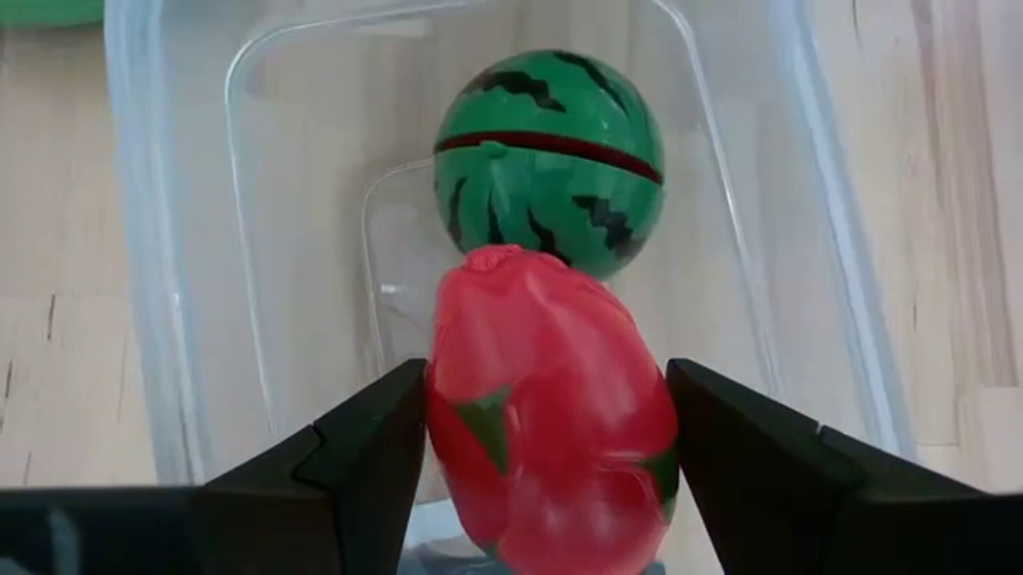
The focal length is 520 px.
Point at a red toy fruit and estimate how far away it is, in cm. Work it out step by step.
Pixel: (552, 422)
Opposite edges: (427, 410), (673, 410)
Size in the image = 673 − 427 = 246 px
True size ≈ 4.4 cm
Depth = focal length × true size / size in the image = 520 × 4.4 / 246 = 9.3 cm
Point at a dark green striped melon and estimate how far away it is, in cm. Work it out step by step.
Pixel: (549, 150)
Opposite edges: (439, 136), (662, 180)
Size in the image = √((662 − 439)² + (180 − 136)²) = 227 px
True size ≈ 5.5 cm
Depth = focal length × true size / size in the image = 520 × 5.5 / 227 = 12.6 cm
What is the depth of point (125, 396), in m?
0.161
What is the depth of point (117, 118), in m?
0.168
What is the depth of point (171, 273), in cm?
16.5
